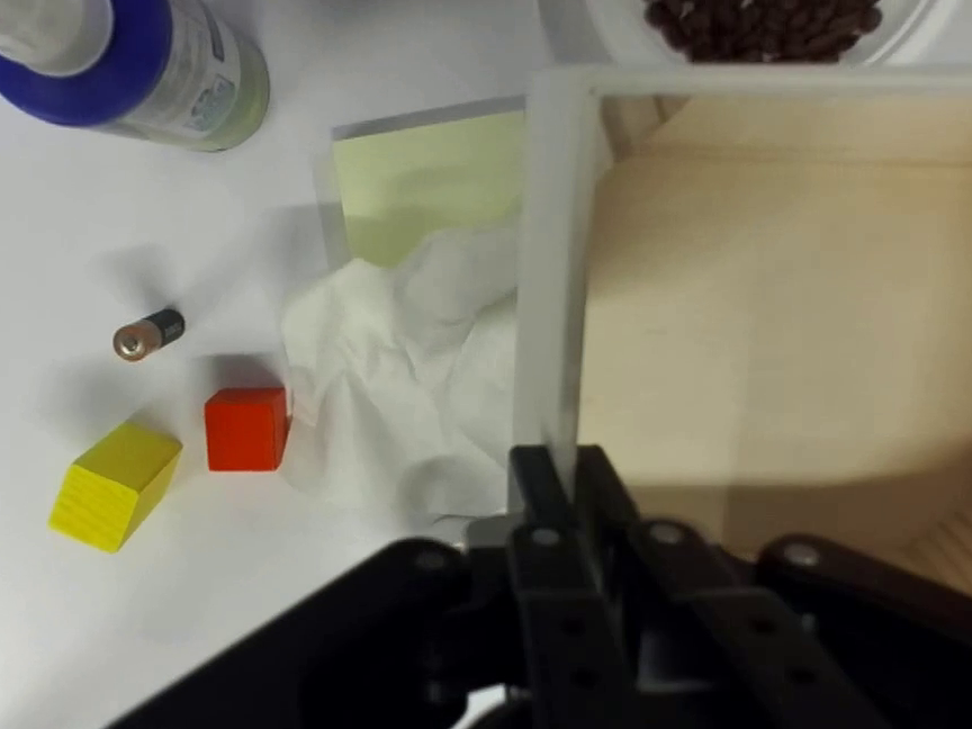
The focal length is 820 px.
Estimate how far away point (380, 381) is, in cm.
34.4
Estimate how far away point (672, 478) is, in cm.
22.9
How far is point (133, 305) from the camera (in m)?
0.348
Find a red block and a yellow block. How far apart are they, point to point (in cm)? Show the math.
Red block: at (243, 410), depth ~ 32.8 cm
Yellow block: at (118, 477), depth ~ 30.9 cm
Difference across the image ~ 4.9 cm
Depth difference = 32.8 - 30.9 = 1.9 cm
Straight-line distance = sqrt(difference across the image**2 + depth difference**2) = sqrt(4.9**2 + 1.9**2) = 5.3 cm
